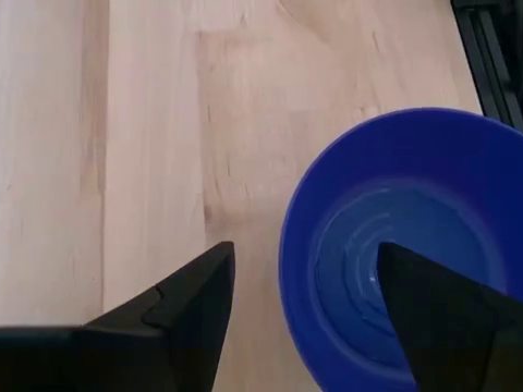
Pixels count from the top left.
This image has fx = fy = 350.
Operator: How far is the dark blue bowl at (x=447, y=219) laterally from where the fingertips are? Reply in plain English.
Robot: Seen from the wrist camera, the dark blue bowl at (x=447, y=219) is offset from the fingertips by 6.8 centimetres to the right.
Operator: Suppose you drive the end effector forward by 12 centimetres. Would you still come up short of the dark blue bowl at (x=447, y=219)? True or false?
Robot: false
